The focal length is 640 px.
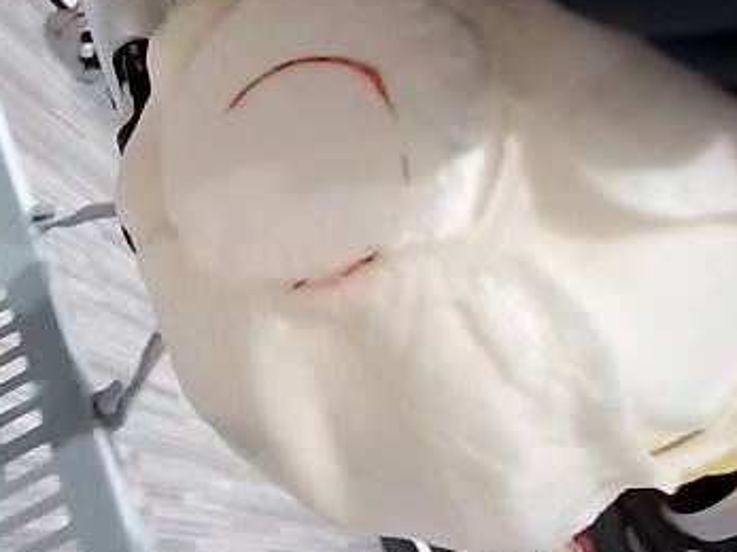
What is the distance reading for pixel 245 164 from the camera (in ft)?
0.27

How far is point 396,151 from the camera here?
0.08 m

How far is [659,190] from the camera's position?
3.20 inches

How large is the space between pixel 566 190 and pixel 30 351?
246mm

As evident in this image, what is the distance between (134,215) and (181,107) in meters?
0.02

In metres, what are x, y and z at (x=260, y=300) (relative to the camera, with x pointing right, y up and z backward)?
(-0.014, -0.003, -0.084)

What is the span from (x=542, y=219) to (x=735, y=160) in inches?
0.88

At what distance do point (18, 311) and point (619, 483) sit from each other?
259mm

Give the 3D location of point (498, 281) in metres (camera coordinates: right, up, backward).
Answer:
(0.016, -0.001, -0.082)

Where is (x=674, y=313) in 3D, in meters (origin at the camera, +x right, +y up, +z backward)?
(0.039, -0.005, -0.086)

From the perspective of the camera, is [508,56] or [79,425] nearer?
[508,56]

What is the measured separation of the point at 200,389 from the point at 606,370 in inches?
2.11

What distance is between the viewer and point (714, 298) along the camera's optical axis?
87 millimetres

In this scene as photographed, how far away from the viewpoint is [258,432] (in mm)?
85

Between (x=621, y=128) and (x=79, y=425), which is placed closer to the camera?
(x=621, y=128)

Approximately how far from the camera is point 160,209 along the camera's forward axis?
0.277 ft

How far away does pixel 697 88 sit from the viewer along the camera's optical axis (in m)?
0.07

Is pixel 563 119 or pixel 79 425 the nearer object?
pixel 563 119

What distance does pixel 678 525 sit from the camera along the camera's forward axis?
27.5 centimetres

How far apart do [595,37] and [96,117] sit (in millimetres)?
1122

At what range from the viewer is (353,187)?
0.08 metres
